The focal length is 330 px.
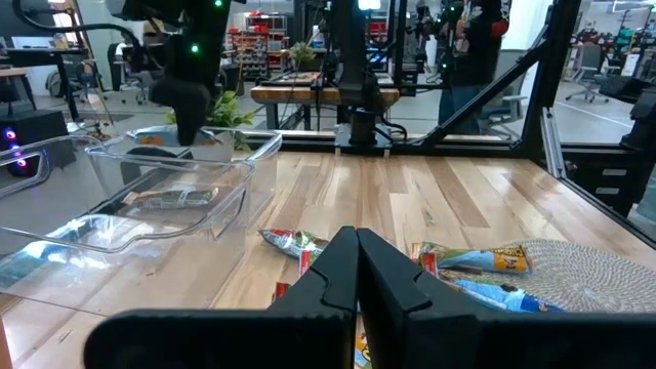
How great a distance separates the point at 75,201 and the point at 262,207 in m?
0.285

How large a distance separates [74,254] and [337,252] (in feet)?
1.459

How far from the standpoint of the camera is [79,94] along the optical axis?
11.906 ft

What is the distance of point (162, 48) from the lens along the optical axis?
39.5 cm

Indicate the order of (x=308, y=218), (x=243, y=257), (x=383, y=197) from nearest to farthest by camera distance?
(x=243, y=257) < (x=308, y=218) < (x=383, y=197)

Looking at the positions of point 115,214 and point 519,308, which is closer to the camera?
point 519,308

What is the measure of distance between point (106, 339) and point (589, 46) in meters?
4.994

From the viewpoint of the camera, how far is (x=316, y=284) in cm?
6.6

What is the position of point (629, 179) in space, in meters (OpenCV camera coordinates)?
(0.683, -0.018, 0.750)

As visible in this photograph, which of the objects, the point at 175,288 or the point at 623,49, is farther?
the point at 623,49

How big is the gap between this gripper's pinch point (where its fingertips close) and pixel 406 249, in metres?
0.314

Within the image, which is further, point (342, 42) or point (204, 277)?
point (342, 42)

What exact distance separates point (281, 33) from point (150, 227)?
381.9 centimetres

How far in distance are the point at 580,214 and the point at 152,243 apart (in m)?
0.607

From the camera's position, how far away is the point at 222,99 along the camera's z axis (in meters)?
0.680

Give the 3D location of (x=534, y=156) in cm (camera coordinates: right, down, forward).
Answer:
(44.9, -6.9, 72.6)

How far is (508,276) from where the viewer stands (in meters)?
0.352

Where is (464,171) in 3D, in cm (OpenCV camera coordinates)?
(26.7, -3.2, 66.0)

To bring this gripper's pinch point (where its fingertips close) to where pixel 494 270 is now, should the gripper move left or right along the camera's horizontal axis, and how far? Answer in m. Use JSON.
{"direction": "right", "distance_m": 0.164}

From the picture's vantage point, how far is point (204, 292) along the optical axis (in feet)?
1.106

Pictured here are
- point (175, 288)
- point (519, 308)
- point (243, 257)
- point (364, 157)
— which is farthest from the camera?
point (364, 157)

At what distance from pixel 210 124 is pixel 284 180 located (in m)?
0.204

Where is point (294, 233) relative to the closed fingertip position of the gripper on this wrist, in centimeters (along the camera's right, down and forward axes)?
(-5.4, 3.6, 29.2)

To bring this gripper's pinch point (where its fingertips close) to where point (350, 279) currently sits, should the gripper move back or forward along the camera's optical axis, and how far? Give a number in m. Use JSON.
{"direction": "back", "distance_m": 0.040}

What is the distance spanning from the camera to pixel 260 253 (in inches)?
15.74

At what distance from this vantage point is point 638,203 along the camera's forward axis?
77.2cm

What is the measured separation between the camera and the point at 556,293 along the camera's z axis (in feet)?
1.077
